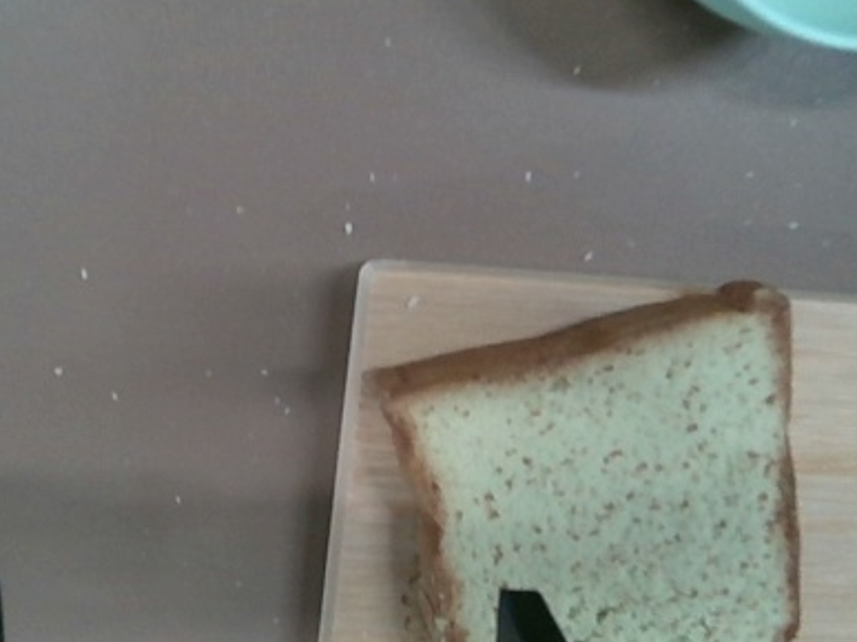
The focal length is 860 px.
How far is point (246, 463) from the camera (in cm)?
25.8
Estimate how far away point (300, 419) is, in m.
0.26
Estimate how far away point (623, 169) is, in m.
0.25
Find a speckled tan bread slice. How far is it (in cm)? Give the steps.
Pixel: (596, 466)
Endpoints: (422, 582), (794, 499)
Size in pixels = √((794 − 422)² + (582 − 499)²) = 381 px
Actual size ≈ 11.1 cm
Distance from the camera = focal length × actual size ÷ size in pixels = 860 × 11.1 ÷ 381 = 25.1 cm
